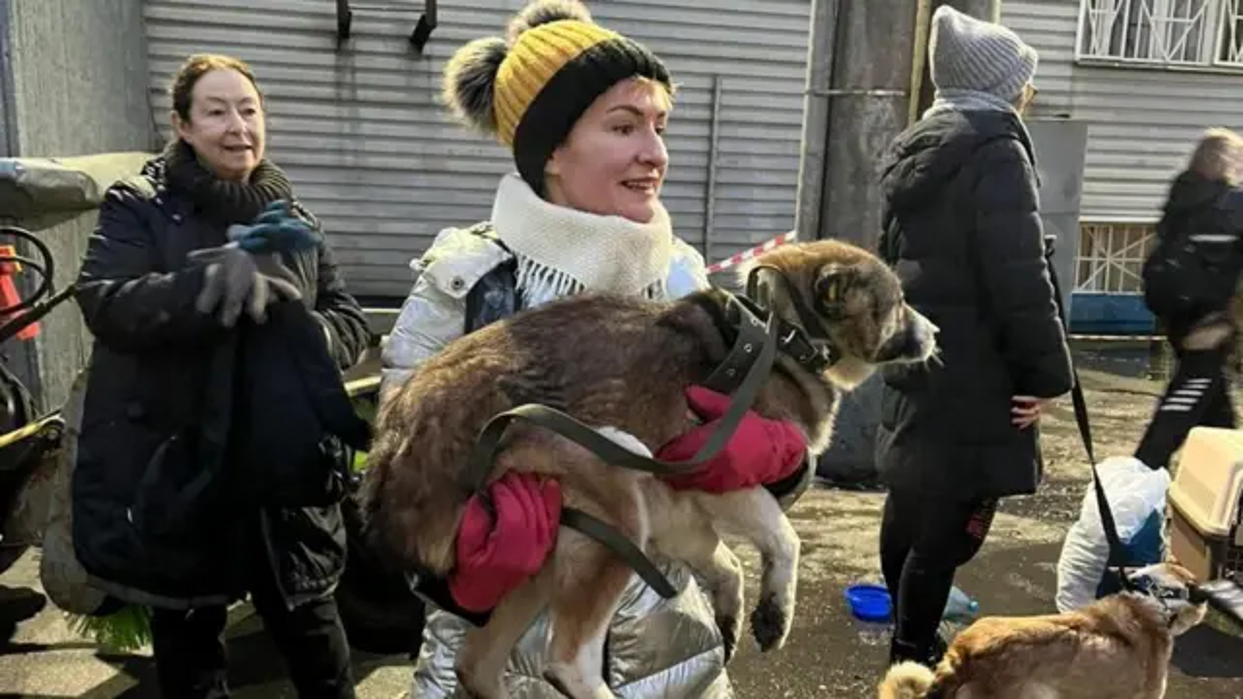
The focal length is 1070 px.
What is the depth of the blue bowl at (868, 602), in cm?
532.0
